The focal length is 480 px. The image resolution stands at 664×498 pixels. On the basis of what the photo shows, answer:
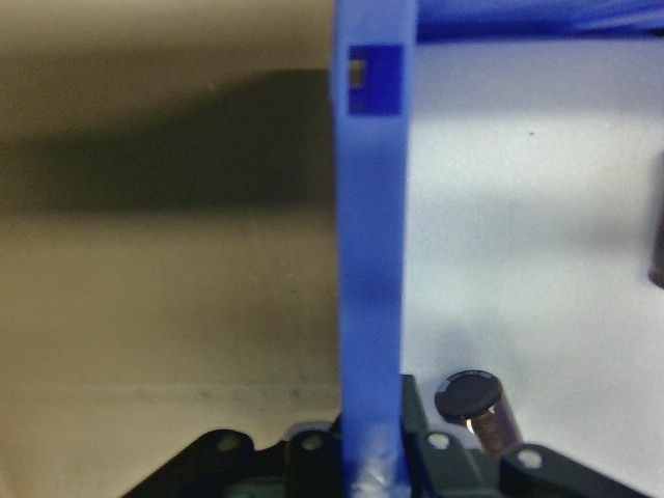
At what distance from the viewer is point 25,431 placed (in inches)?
12.01

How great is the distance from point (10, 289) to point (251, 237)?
14.2cm

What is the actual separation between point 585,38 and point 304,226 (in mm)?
166

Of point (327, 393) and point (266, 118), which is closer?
point (266, 118)

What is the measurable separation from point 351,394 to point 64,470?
0.306 meters

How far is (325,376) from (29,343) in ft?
0.582

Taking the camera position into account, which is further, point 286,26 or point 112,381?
point 112,381

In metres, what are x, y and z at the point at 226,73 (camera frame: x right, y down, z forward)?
(-0.054, -0.087, 0.238)

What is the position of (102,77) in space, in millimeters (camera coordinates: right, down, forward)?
(-116, -85, 237)

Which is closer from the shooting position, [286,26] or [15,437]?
[286,26]

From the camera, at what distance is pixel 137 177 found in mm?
253

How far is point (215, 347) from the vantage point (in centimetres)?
28.9

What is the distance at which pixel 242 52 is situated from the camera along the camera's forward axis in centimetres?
23.5

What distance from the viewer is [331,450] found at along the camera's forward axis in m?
0.107

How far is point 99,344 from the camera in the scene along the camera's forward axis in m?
0.286

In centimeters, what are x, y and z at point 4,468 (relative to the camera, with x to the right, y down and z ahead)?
(-21.8, 14.4, 31.4)

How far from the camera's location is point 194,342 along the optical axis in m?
0.288

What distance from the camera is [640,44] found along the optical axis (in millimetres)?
229

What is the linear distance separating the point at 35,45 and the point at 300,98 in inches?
5.08

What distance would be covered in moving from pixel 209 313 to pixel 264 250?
0.052 m

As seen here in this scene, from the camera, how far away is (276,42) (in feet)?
0.766
